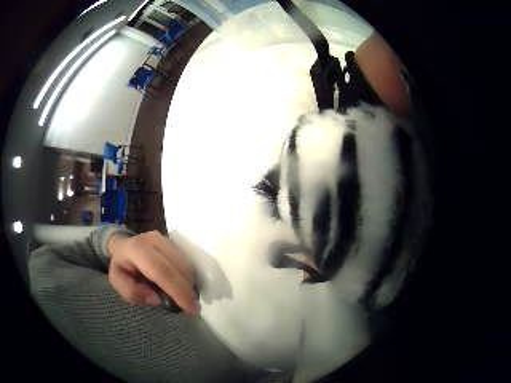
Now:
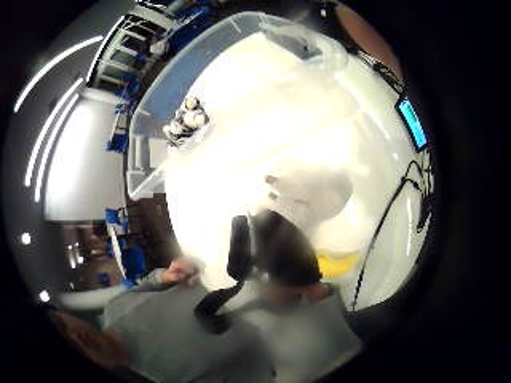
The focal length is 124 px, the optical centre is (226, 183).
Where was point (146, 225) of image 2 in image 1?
[142, 171]
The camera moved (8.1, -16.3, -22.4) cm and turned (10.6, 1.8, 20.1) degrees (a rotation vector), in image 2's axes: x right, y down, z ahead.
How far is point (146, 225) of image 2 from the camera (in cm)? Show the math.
Match in image 1: (142, 171)
Lens distortion: too large to triangulate
Depth by eye ≈ 210.7 cm
